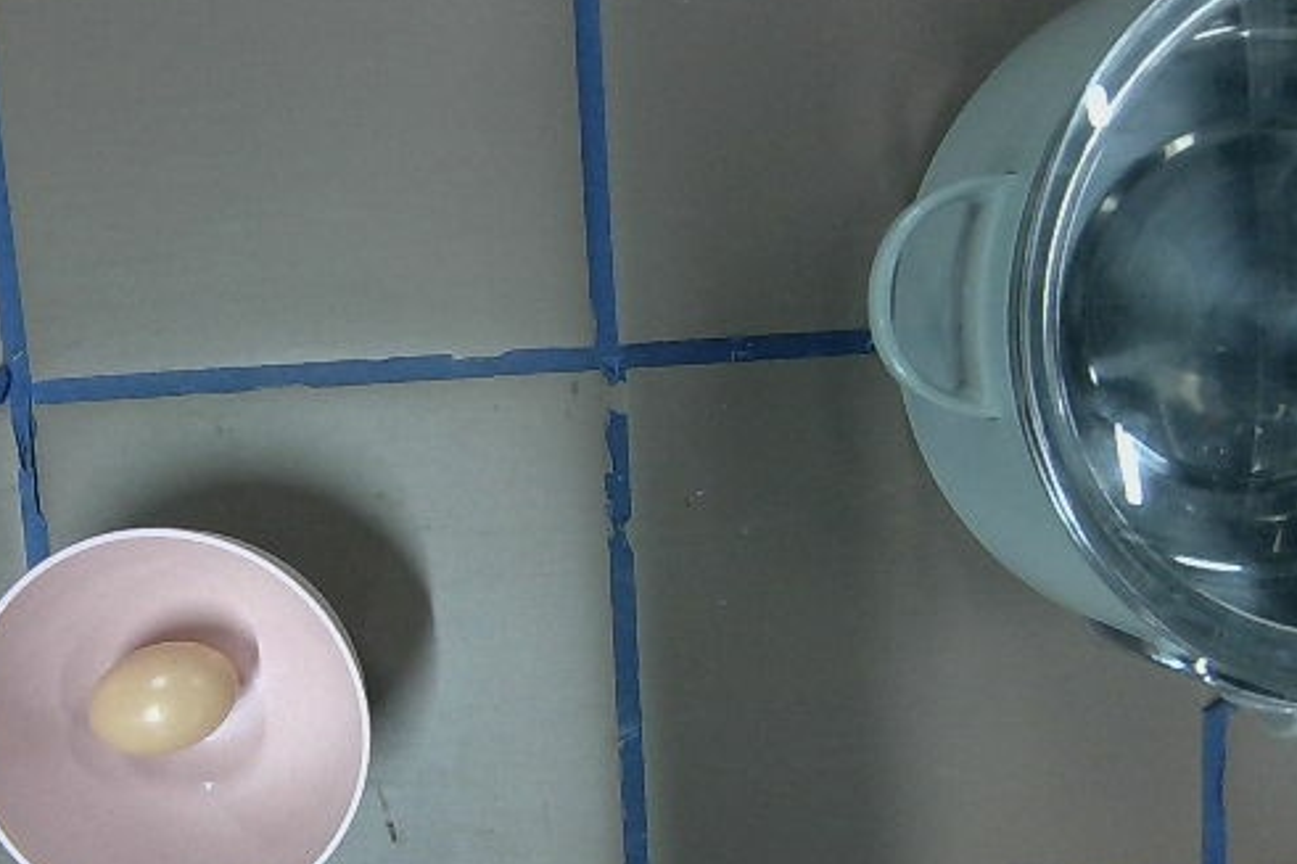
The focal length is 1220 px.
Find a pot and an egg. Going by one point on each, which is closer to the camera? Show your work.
Pot: at (976, 439), depth ≈ 39.8 cm
Egg: at (165, 696), depth ≈ 47.0 cm
Comparison: 39.8 < 47.0
Answer: pot
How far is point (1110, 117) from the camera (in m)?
0.350
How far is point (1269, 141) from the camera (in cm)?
43.5
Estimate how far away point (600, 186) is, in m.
0.481
